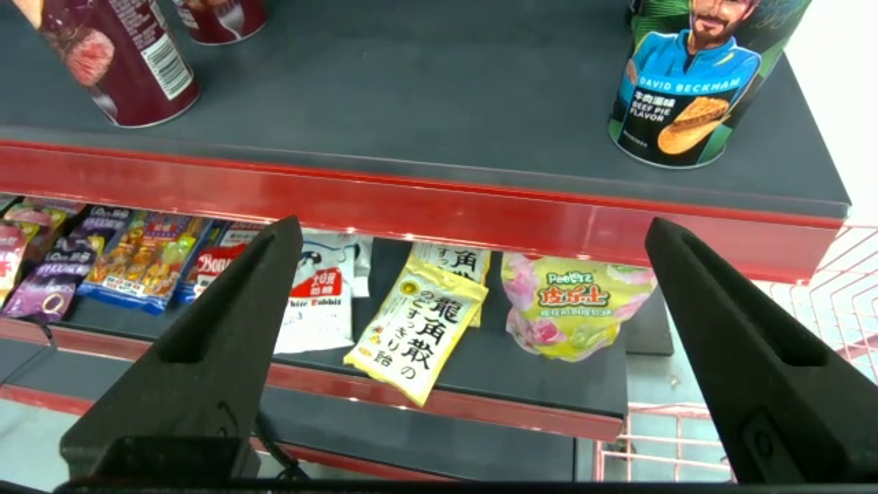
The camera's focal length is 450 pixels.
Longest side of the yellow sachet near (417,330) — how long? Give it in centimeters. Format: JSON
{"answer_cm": 18.5}

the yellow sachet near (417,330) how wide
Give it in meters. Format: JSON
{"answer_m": 0.124}

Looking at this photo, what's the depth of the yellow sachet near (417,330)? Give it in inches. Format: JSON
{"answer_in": 25.7}

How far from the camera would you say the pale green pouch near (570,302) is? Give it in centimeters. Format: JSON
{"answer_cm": 54.4}

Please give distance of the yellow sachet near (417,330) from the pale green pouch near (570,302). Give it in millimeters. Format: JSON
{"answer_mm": 225}

